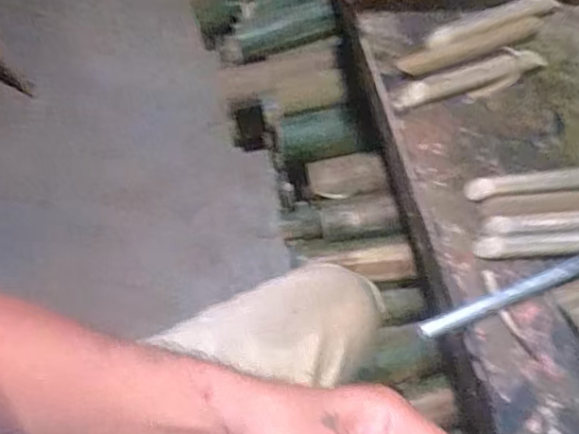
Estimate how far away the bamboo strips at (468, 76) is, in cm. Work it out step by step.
Opposite edges: (392, 107), (541, 56)
True span ≈ 16.0 cm
Span in the image = √((541 - 392)² + (107 - 56)²) = 157 px
Focal length ≈ 570 px
Distance from the camera = focal length · true span / span in the image = 570 · 16.0 / 157 = 58.1 cm
